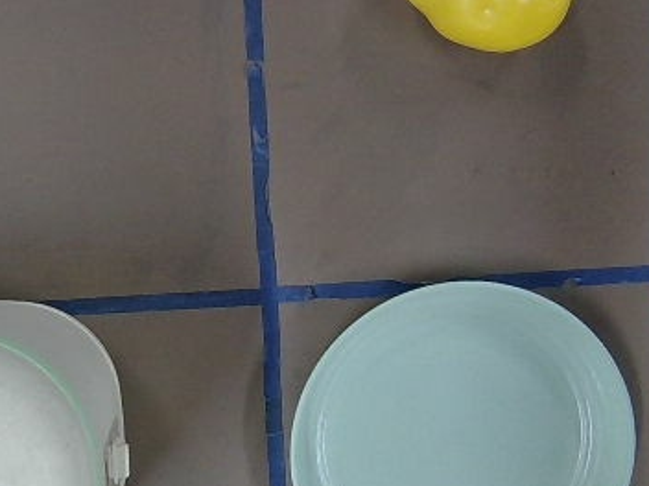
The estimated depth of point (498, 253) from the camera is 0.517 m.
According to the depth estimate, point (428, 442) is 0.512 m from the camera.
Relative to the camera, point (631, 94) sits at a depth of 0.518 m.
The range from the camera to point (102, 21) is 0.484 m.
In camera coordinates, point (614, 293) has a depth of 0.526 m.
